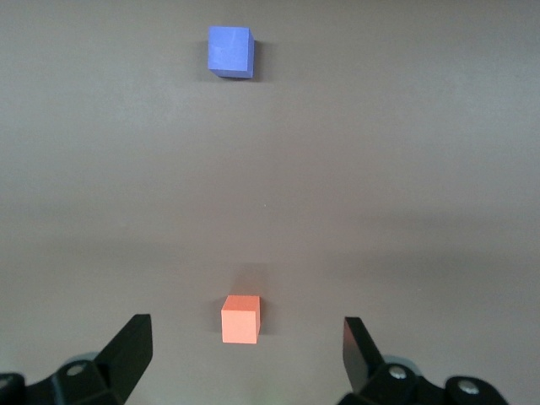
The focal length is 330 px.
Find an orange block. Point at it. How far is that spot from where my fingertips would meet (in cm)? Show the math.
Where the fingertips would meet: pixel (250, 322), depth ≈ 16.4 cm
Orange block: pixel (240, 311), depth ≈ 56.6 cm
Ahead = object depth − fingertip depth = 56.6 − 16.4 = 40.2 cm
Right of the fingertips ≈ -4.3 cm
Down from the fingertips ≈ 12.8 cm
Distance = √(ahead² + right² + down²) = √(40.2² + (-4.3)² + 12.8²) = 42.4 cm
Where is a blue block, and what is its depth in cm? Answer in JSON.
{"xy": [231, 44], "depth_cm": 47.6}
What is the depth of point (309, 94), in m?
0.542
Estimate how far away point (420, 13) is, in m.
0.507
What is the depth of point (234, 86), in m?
0.548
